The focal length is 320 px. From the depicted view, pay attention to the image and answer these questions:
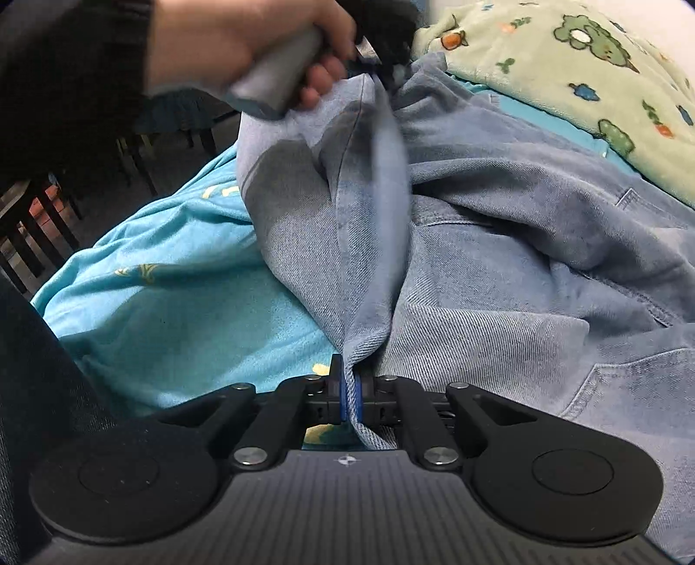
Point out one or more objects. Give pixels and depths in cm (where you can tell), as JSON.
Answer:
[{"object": "turquoise sheet", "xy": [173, 278], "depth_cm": 21.8}, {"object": "light blue denim garment", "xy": [499, 243]}]

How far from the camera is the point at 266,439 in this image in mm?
61

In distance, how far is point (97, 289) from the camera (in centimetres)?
22.7

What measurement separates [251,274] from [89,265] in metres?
0.212

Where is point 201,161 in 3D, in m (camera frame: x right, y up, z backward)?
(-0.674, 0.558, -1.300)

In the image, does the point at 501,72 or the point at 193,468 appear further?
the point at 501,72

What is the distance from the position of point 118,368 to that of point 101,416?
0.037 metres

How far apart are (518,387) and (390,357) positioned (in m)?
0.064

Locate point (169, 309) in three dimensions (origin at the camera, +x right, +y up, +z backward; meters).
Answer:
(-0.126, -0.018, -0.202)

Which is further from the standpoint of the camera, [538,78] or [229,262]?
[538,78]

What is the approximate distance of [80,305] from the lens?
0.712ft

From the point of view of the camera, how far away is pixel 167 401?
15.6 cm

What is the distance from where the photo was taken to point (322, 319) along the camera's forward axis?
17.0 centimetres

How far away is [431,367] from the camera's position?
12.9 centimetres

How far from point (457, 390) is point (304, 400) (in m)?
0.043

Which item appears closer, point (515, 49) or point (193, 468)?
point (193, 468)

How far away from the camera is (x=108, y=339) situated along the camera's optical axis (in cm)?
18.9

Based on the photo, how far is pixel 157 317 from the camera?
0.198 m
